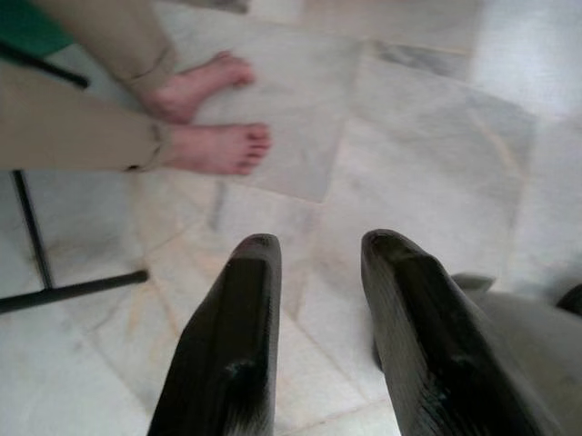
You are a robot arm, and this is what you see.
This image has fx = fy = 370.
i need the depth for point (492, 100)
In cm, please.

64.6 centimeters

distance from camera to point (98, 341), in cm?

71.7 centimeters

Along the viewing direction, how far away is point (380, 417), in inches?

24.1 inches

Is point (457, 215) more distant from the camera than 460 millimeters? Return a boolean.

true

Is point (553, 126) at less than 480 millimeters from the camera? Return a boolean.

false

